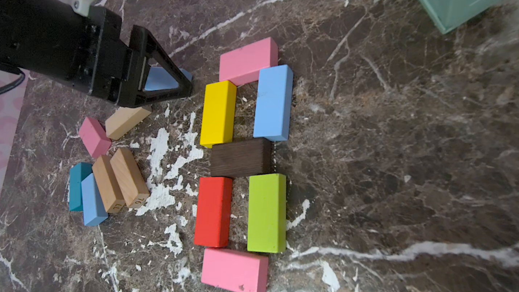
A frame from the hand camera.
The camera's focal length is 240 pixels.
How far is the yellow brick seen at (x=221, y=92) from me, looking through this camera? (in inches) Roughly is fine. 10 inches
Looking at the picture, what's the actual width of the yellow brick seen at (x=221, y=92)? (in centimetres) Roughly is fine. 3 centimetres
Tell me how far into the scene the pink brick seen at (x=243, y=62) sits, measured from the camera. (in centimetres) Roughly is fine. 24 centimetres
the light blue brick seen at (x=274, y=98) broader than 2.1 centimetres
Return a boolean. true
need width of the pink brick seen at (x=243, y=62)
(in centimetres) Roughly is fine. 3 centimetres
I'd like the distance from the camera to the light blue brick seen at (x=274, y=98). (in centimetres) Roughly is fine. 21 centimetres
